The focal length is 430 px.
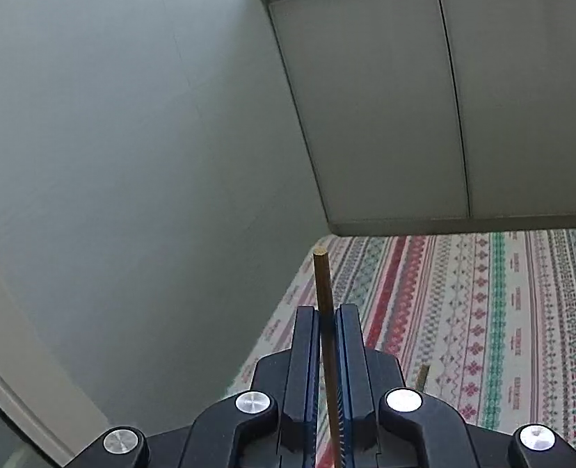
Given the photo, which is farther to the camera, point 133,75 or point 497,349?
point 133,75

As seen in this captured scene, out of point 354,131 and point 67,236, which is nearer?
point 67,236

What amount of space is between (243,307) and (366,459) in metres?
0.81

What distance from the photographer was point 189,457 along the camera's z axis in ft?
0.22

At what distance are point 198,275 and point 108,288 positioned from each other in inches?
7.85

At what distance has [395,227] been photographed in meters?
1.15

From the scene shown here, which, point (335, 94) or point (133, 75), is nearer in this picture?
point (133, 75)

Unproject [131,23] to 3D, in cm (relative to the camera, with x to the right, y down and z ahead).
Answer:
(-25.2, -32.2, 58.3)

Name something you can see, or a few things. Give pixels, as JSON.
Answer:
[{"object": "wooden chopstick", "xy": [325, 284]}]

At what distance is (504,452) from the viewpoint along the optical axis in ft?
0.21

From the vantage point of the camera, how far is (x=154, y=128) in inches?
25.49

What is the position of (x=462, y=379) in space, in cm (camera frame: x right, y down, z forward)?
(18.4, 15.9, 41.4)

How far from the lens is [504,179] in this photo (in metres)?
0.94

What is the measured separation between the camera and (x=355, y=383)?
8.9 centimetres

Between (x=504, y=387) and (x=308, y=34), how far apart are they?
855mm

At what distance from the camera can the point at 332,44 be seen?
92.6 cm

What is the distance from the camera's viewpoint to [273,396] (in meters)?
0.09

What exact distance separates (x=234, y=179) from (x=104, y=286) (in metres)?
0.37
